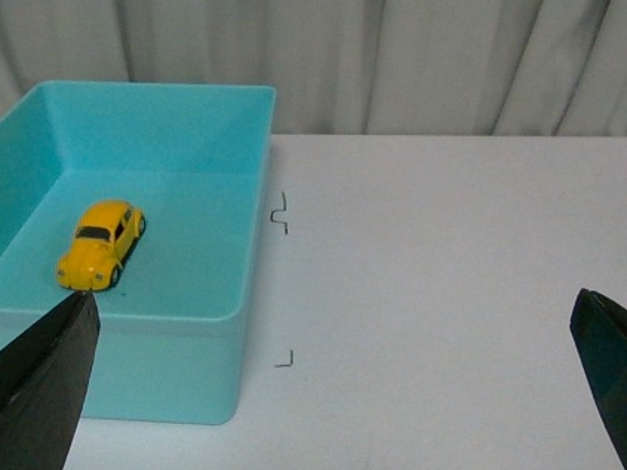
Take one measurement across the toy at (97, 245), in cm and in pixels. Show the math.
Actual size ≈ 4.4 cm
Edges: (75, 234), (125, 259)
Size in pixels = √((125 - 75)² + (259 - 234)²) = 56 px
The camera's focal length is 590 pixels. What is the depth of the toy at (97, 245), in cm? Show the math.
Depth = focal length × actual size / size in pixels = 590 × 4.4 / 56 = 46.4 cm
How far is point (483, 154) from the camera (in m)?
0.687
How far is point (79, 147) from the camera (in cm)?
59.5
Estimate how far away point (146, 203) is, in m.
0.571
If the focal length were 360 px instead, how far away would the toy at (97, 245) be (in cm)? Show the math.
Depth = focal length × actual size / size in pixels = 360 × 4.4 / 56 = 28.3 cm
